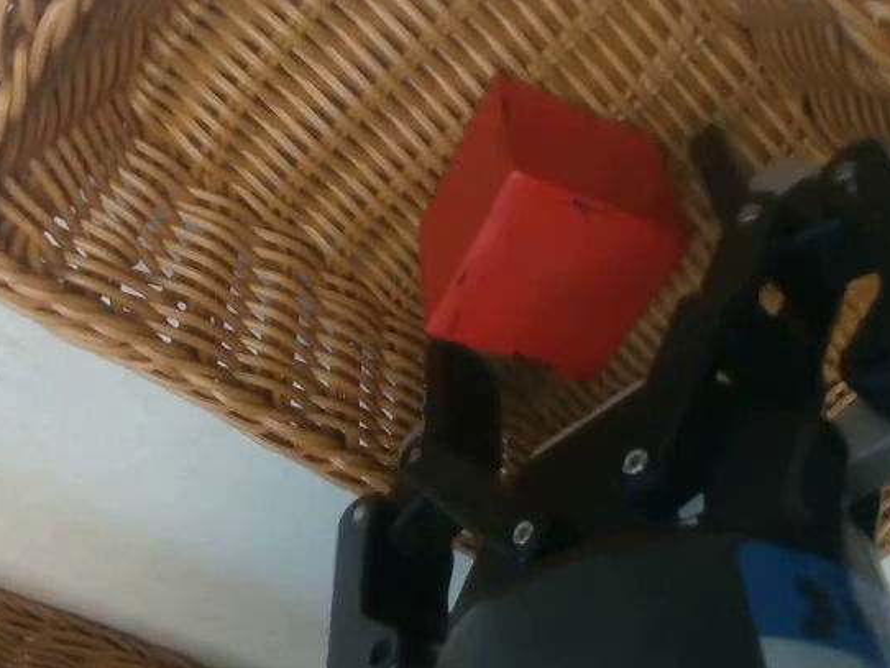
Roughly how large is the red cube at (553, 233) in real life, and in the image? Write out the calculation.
Physical span ≈ 6.8 cm
Edge pixels: (505, 355), (600, 119)
Span in the image = sqrt((600 - 505)^2 + (355 - 119)^2) = 254 px
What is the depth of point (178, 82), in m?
0.257
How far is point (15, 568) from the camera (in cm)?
41.7
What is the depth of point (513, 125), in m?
0.240
